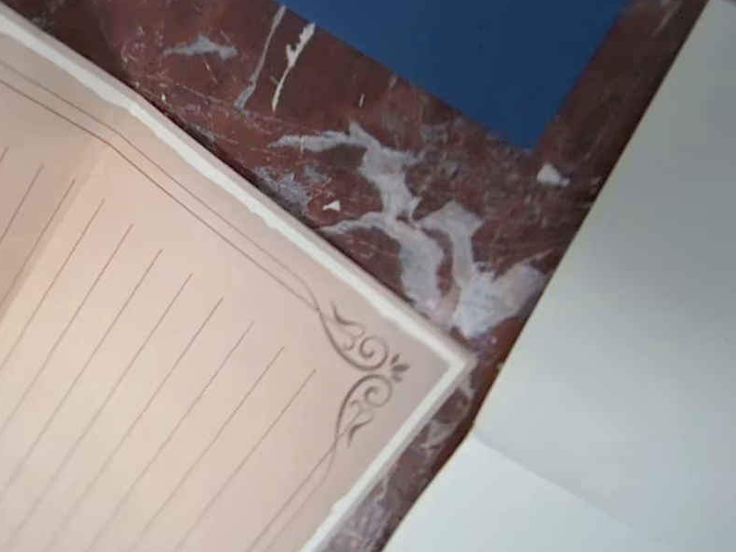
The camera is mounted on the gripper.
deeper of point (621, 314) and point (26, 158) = point (621, 314)
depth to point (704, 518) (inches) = 8
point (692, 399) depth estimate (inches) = 8
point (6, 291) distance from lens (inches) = 7
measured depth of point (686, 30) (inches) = 8
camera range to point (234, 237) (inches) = 8
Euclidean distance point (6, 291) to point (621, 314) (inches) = 7
